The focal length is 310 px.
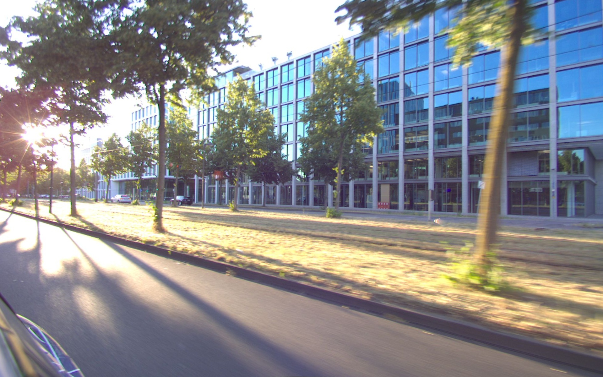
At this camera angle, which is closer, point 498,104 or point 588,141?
point 498,104

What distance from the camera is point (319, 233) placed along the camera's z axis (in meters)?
11.1

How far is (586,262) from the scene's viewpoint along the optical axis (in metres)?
6.53

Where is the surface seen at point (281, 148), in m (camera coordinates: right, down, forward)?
(-2.03, -5.23, 42.75)

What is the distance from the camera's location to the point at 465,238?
33.8ft

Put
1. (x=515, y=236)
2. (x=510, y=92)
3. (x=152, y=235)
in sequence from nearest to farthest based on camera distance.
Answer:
1. (x=510, y=92)
2. (x=152, y=235)
3. (x=515, y=236)

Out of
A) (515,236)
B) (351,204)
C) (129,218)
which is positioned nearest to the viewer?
(515,236)

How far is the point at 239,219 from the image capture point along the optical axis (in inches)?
668

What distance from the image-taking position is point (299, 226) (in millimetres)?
13565

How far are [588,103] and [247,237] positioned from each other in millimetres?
35911

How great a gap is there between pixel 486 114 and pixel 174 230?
35195 millimetres

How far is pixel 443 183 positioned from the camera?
128ft

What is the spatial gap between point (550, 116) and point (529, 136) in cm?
239

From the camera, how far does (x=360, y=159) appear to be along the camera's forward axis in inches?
1318

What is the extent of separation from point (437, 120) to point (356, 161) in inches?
504

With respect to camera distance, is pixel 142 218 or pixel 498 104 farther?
pixel 142 218

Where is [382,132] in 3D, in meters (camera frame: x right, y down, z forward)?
(4.65, -2.90, 16.92)

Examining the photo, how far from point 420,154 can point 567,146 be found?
13938 mm

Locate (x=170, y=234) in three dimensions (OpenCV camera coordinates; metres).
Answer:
(-4.25, 1.53, 10.52)

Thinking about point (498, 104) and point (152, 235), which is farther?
point (152, 235)

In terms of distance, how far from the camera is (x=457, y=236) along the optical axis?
35.2 ft

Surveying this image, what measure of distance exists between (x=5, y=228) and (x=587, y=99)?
142 feet

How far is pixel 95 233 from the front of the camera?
34.8 feet
